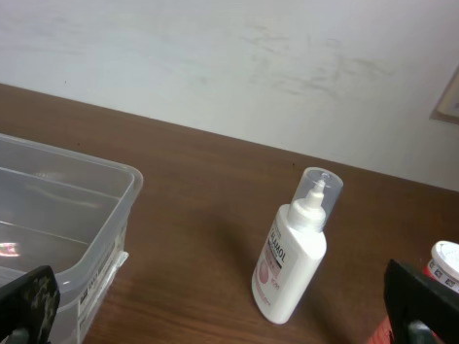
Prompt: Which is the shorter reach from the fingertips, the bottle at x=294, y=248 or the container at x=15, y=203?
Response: the bottle

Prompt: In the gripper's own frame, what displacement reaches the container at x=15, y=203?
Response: left by 18.6 cm, down by 8.4 cm and forward by 18.5 cm

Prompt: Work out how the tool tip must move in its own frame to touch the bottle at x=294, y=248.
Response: right by 6.5 cm, down by 8.6 cm and forward by 12.4 cm

